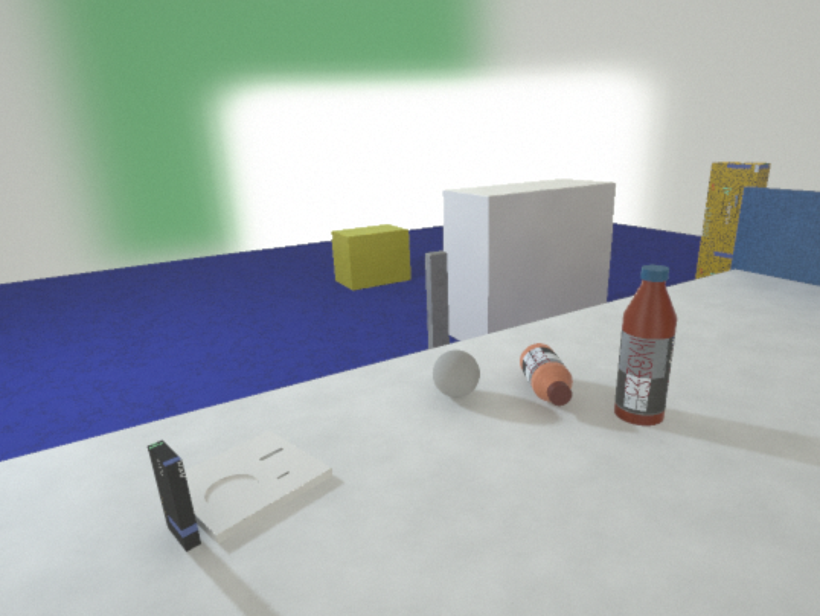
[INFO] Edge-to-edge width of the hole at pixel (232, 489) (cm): 5 cm
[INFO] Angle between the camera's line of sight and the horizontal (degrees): 18°
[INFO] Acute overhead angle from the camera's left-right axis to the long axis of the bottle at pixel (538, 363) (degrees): 88°
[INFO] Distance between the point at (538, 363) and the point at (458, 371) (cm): 11 cm
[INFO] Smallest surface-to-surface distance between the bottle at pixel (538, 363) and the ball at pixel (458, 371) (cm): 7 cm
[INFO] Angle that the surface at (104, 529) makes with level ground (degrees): 0°
